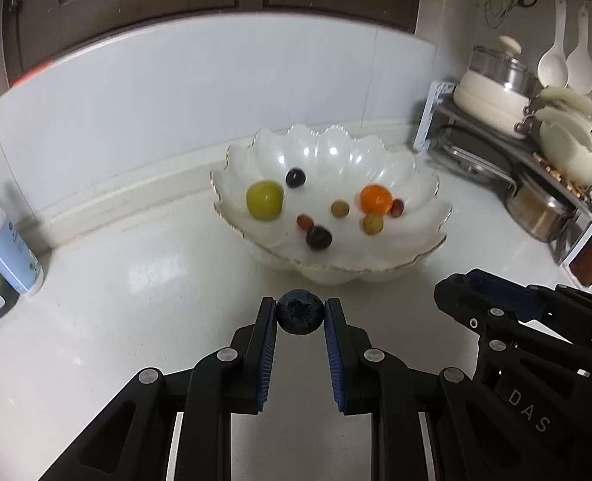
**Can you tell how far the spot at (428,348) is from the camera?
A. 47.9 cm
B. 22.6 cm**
B

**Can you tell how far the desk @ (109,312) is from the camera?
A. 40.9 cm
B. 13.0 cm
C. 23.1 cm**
C

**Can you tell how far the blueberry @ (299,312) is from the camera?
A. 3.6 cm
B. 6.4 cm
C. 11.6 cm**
C

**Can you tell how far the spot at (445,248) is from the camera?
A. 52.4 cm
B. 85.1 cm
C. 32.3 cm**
C

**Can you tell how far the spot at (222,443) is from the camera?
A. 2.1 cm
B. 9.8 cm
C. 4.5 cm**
C

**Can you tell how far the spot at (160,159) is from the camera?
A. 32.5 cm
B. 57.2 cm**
A

